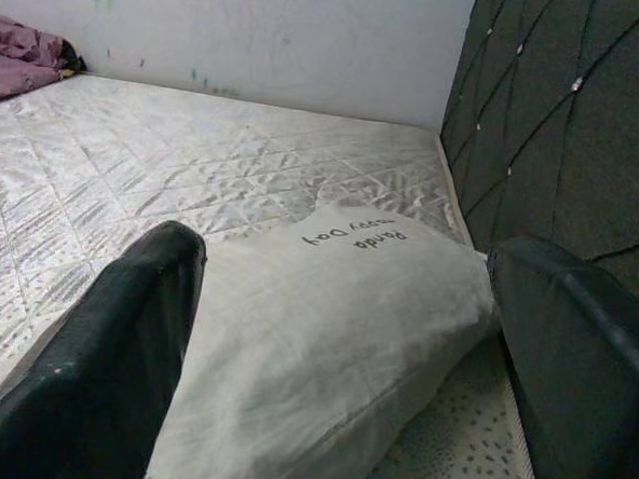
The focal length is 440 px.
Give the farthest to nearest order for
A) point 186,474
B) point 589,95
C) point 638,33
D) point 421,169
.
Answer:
point 421,169 > point 589,95 > point 638,33 > point 186,474

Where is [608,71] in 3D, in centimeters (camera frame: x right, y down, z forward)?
(32.0, -18.6, 48.9)

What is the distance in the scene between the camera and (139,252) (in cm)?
7.8

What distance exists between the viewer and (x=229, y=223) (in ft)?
2.746

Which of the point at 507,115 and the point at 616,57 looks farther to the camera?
the point at 507,115

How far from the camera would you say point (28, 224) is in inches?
29.85

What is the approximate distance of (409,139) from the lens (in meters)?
1.296

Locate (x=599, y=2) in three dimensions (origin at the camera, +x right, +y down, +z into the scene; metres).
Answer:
(0.342, -0.289, 0.537)

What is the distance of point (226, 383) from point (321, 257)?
192 millimetres

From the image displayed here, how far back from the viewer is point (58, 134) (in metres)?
1.075

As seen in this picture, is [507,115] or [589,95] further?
[507,115]

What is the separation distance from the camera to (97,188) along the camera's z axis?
881 mm

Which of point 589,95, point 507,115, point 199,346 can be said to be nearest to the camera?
point 199,346

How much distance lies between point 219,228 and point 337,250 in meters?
0.366

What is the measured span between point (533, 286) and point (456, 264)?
1.573 feet

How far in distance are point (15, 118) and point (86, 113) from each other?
16.7 cm

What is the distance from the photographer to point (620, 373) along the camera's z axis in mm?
63

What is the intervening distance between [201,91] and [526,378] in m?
1.555

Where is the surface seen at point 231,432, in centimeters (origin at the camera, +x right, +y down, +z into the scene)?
(-6.5, 14.3, 32.9)

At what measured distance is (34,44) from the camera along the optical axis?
1389mm

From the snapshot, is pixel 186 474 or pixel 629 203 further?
pixel 629 203

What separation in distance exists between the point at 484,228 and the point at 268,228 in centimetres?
39.8

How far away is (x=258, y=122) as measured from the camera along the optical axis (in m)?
1.289
